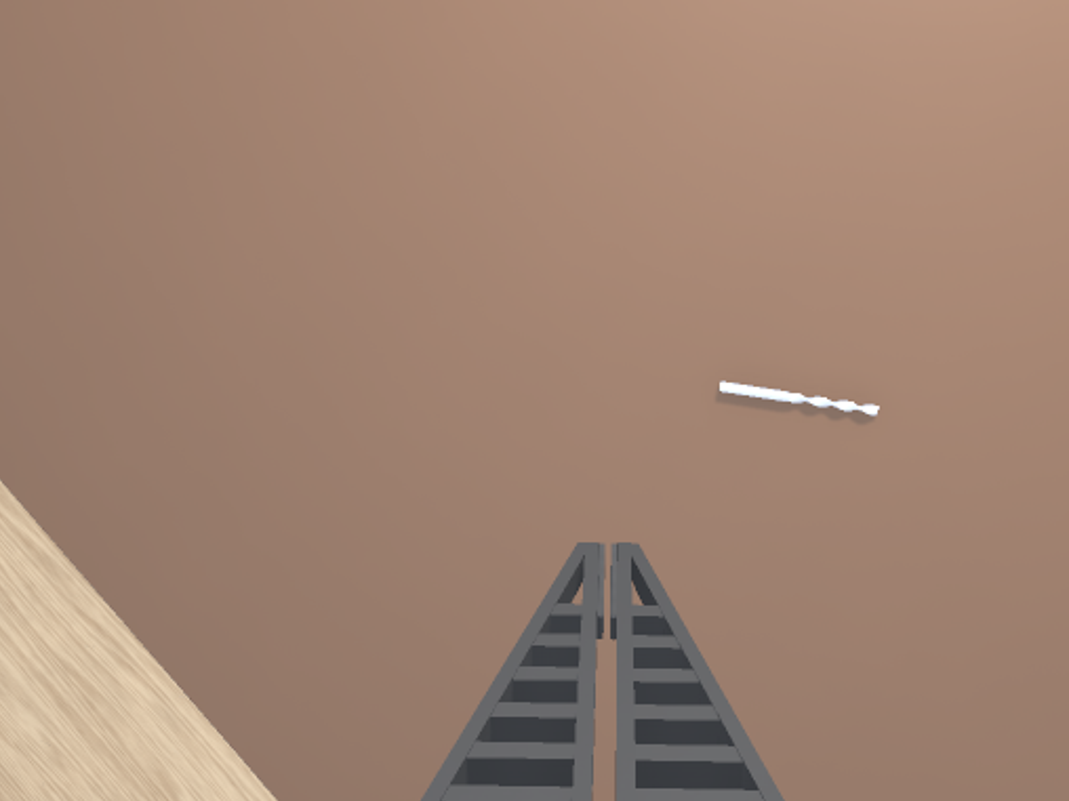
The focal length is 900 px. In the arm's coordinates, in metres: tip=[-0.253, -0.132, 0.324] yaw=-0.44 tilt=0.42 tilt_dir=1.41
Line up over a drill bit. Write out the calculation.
Drill bit: pixel (792, 398)
Spot straight below the gripper: (684, 366)
Offset right in the image ~ 0.044 m
Offset up in the image ~ -0.012 m
Image right, in the arm's axes = (cos(yaw), sin(yaw)) = (cos(-0.44), sin(-0.44)) = (0.905, -0.426)
Image up, in the arm's axes = (-sin(yaw), cos(yaw)) = (0.426, 0.905)
Move = offset right * image right + offset up * image up = 0.044 * (0.905, -0.426) + (-0.012) * (0.426, 0.905) = (0.035, -0.030) m
New position = tip + move = (-0.253, -0.132) + (0.035, -0.030) = (-0.218, -0.162) m
Length of the move = sqrt(0.035**2 + (-0.030)**2) = 0.046 m
Already lined up (within 0.02 m)? 0.046 >= 0.02, so no
